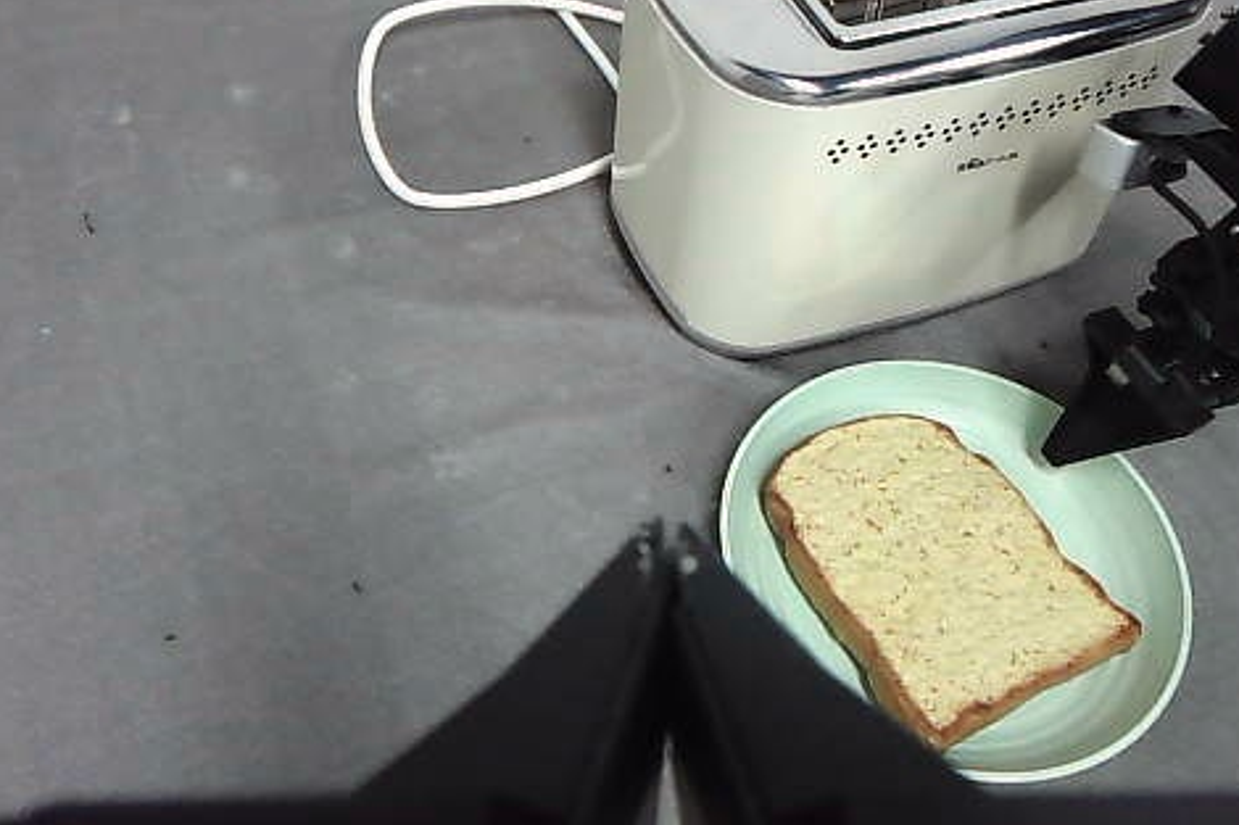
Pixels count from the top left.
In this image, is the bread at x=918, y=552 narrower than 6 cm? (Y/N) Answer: N.
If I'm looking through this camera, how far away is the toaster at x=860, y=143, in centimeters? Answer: 48.1
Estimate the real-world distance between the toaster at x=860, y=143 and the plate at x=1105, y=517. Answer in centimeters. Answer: 19.6
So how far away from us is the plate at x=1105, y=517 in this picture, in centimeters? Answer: 51.8
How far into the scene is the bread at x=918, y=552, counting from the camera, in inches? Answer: 19.5
